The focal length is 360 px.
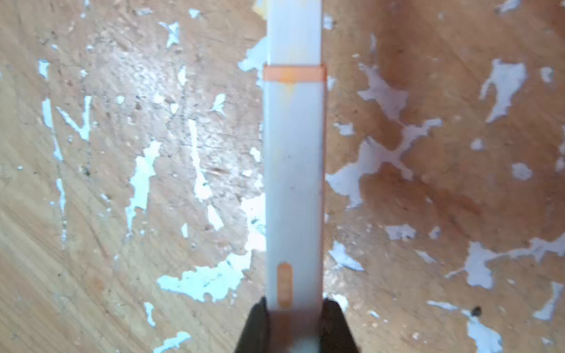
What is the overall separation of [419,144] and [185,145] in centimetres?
8.4

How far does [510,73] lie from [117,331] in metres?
0.181

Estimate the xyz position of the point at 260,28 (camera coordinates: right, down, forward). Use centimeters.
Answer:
(-0.7, -4.7, 11.5)

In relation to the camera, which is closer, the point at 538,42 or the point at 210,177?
the point at 538,42

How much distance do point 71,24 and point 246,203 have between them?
0.088 meters

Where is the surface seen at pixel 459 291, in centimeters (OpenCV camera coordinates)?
(6.4, 3.8, 13.5)

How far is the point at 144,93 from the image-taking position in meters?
0.130

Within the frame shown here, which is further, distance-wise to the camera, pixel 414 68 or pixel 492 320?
pixel 492 320

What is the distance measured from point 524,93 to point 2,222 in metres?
0.207

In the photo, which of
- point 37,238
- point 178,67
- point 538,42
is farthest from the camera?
point 37,238

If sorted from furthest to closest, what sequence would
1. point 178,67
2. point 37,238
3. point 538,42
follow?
point 37,238 → point 178,67 → point 538,42

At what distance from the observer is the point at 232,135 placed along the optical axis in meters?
0.130

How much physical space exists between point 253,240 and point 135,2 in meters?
0.092

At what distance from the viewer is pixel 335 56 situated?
114 millimetres

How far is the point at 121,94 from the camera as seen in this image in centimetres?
13.2

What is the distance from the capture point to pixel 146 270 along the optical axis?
157mm

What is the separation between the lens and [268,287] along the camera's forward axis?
3.53 inches

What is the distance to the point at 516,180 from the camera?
0.118 m

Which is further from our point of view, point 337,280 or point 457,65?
point 337,280

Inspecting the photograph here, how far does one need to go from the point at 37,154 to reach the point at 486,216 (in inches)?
6.74

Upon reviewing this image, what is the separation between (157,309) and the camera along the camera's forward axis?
0.532 feet

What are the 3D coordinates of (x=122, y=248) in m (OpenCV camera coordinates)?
(-0.065, 0.026, 0.155)

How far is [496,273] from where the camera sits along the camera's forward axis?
131 mm
